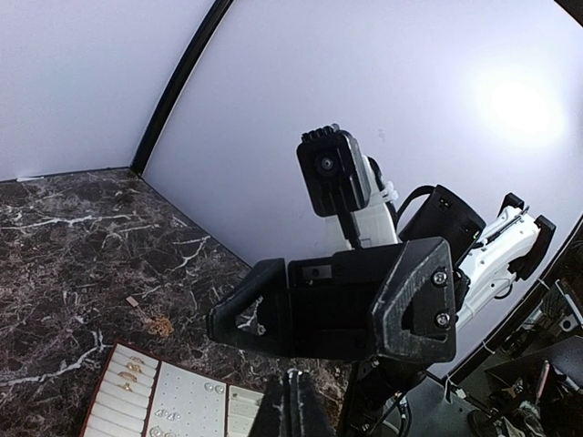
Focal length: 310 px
Query: The spot at pixel [68, 274] and the spot at pixel [489, 222]: how much farther off is the second one? A rough figure will do.
Result: Along the viewing axis, the spot at pixel [489, 222] lies beyond the spot at pixel [68, 274] by 8 inches.
Query: Which would the camera see as farther away: the spot at pixel [118, 50] or the spot at pixel [311, 256]?
Result: From the camera's viewpoint, the farther of the spot at pixel [118, 50] and the spot at pixel [311, 256] is the spot at pixel [311, 256].
Query: The spot at pixel [305, 397] vs the spot at pixel [443, 323], which is nearer the lens?
Result: In the depth comparison of the spot at pixel [305, 397] and the spot at pixel [443, 323], the closer one is the spot at pixel [305, 397].
Query: Depth estimate for the spot at pixel [349, 177], please. A rough figure will do.
Result: The depth at the spot at pixel [349, 177] is 7 inches.
Query: What's the length of the vector from the spot at pixel [489, 222] to the spot at pixel [349, 177]? A rough figure will do.
Result: A straight line from the spot at pixel [489, 222] to the spot at pixel [349, 177] would be 22 inches long.
